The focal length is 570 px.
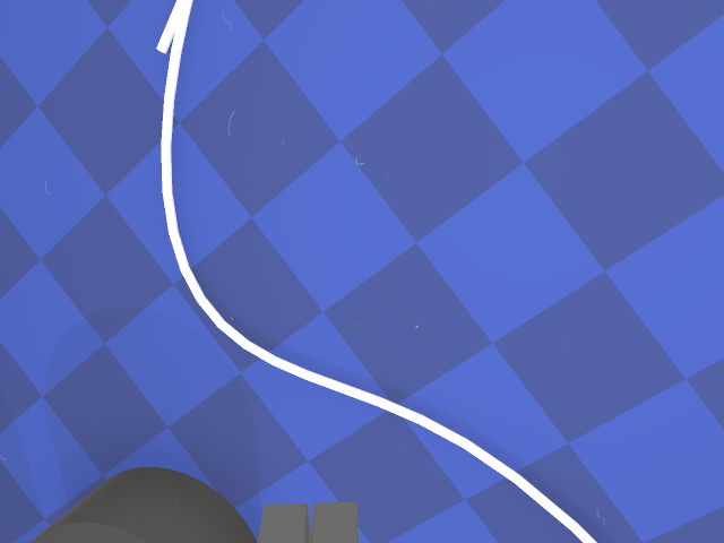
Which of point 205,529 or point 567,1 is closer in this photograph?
point 567,1

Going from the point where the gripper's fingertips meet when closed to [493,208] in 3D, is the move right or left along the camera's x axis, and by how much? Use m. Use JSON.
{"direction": "right", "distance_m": 0.063}

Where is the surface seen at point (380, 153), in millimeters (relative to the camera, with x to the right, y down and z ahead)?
(8, -50, 241)

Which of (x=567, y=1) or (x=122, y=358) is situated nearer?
(x=567, y=1)

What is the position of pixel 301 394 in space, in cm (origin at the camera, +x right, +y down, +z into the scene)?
(-2.9, 5.9, 27.3)

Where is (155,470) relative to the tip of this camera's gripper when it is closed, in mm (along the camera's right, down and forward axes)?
(-100, 60, 200)

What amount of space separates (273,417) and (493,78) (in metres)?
0.184

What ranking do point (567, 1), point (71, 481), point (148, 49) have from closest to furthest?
point (567, 1)
point (148, 49)
point (71, 481)

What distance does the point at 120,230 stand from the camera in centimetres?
27.9

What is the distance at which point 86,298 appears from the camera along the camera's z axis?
29.2 cm

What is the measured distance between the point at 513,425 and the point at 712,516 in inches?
3.44

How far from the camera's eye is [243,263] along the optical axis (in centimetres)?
26.7

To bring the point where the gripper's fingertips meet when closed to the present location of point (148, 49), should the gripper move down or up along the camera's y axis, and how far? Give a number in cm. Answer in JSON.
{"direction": "up", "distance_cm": 14.4}

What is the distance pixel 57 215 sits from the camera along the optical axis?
286mm

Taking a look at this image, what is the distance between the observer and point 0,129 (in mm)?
285

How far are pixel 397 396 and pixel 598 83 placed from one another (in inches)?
6.09

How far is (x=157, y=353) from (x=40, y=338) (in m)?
0.071

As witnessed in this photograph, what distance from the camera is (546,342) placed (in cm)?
24.0

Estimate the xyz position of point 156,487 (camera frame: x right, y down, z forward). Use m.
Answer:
(-0.102, 0.108, 0.285)

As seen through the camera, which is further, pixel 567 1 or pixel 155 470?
pixel 155 470

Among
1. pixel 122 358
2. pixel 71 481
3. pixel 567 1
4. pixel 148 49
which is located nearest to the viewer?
pixel 567 1

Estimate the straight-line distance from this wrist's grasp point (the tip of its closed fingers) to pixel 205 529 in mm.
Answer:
202

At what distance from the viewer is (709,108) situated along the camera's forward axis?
20.9 cm

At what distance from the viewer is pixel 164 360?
288mm

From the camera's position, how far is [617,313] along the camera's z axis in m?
0.231

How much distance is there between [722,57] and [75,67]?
0.272 m

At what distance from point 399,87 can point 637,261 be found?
0.118m
